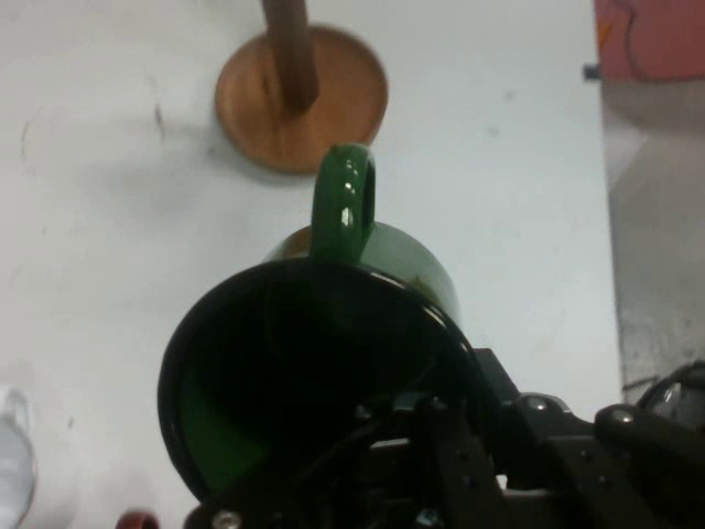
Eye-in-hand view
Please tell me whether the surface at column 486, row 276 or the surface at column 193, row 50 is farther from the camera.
the surface at column 193, row 50
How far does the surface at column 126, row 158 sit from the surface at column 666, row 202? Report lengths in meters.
approximately 0.940m
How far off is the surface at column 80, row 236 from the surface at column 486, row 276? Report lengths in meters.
approximately 0.329m
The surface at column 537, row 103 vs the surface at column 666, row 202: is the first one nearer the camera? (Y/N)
Y
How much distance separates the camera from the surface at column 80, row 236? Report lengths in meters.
approximately 0.548m
